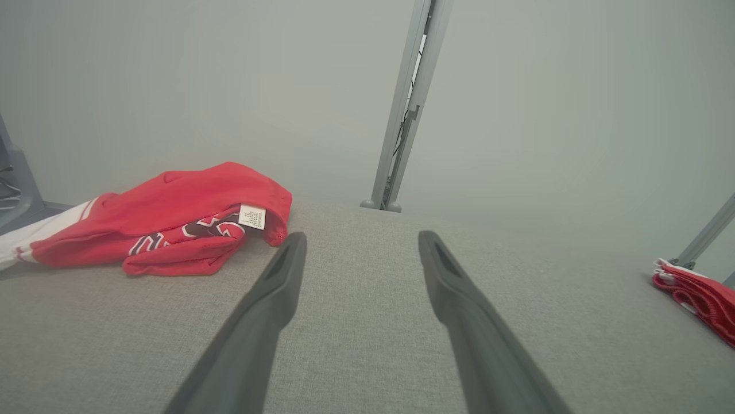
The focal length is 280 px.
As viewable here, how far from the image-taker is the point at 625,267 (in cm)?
47.1

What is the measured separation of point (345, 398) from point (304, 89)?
0.599m

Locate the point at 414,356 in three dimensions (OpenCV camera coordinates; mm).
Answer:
(42, 132, 239)

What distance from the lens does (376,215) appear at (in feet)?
1.499

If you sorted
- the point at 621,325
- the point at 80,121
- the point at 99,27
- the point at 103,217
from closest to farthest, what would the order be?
the point at 103,217, the point at 621,325, the point at 99,27, the point at 80,121

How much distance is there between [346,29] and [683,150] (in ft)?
2.998

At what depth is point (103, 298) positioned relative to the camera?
0.776ft

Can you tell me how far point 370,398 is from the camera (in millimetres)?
205

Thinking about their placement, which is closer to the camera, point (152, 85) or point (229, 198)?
point (229, 198)

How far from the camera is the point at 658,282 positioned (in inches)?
16.44

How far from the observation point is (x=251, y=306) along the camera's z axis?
0.075m

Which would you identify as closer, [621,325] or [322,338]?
[322,338]

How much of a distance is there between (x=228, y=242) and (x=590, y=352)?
1.216 ft

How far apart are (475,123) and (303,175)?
1.463ft

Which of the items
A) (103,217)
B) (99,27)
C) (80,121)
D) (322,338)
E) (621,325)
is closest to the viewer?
(322,338)

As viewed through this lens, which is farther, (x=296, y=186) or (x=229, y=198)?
(x=296, y=186)

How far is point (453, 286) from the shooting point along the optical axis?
7.8 centimetres

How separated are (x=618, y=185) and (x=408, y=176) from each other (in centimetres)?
57.8

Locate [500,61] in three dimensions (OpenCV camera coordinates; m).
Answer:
(0.299, -0.305, 0.625)

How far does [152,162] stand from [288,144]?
0.359 m

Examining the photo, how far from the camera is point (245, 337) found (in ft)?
0.222

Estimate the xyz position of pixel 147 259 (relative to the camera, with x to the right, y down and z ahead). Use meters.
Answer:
(-0.200, 0.055, 0.259)

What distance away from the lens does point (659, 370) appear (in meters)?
0.268
